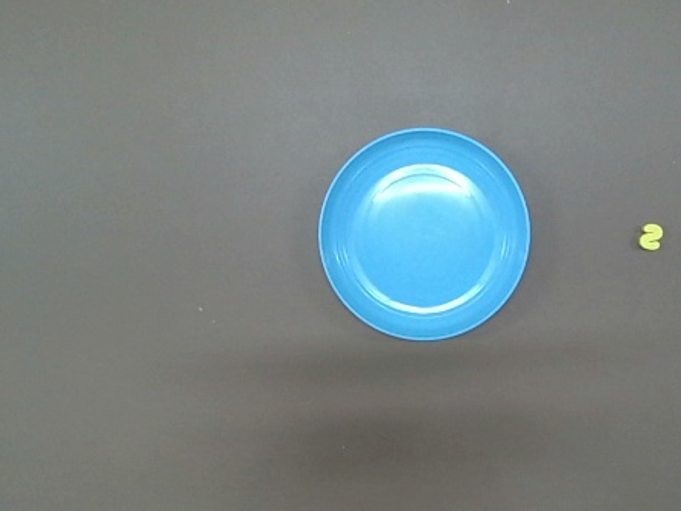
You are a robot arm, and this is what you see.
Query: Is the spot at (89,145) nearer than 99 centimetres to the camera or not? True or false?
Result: True
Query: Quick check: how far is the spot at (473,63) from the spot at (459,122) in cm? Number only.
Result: 5.5
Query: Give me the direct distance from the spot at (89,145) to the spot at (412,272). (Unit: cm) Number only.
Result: 33.7
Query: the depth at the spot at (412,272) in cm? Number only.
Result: 57.1
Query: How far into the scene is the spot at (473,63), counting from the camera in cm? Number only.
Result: 55.8
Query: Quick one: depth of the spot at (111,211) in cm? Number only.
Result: 60.9
